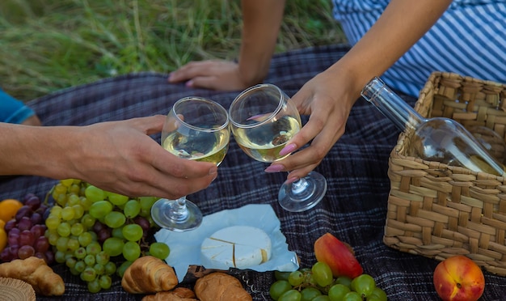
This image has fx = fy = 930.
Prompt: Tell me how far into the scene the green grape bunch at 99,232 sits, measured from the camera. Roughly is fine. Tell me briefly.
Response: The green grape bunch at 99,232 appears at a camera distance of 130 cm.

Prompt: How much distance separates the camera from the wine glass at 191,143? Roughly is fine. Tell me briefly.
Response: The wine glass at 191,143 is at a depth of 115 cm.

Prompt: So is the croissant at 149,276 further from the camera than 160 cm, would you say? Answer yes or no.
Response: no

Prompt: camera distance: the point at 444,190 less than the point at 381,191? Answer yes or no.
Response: yes

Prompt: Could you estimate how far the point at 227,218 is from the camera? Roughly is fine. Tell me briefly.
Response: The camera is separated from the point at 227,218 by 137 cm.

